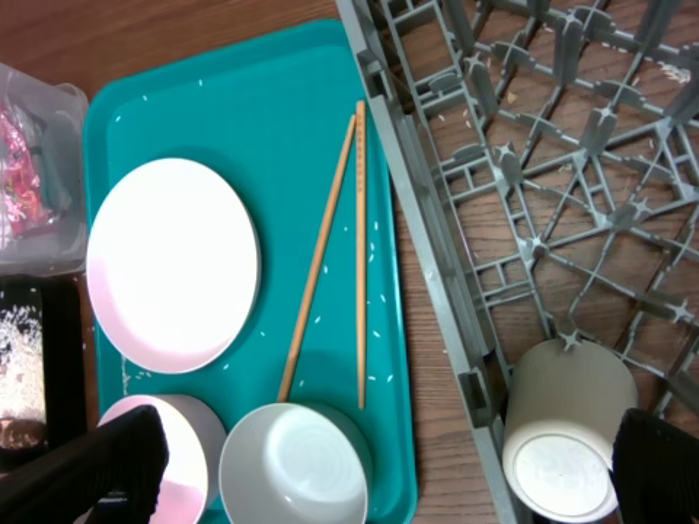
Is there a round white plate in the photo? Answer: Yes, there is a round white plate.
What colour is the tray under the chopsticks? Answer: The tray is teal.
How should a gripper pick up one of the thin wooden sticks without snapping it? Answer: Grip gently near the middle
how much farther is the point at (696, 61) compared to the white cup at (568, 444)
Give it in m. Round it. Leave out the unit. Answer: 0.06
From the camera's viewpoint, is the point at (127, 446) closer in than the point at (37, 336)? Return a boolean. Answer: True
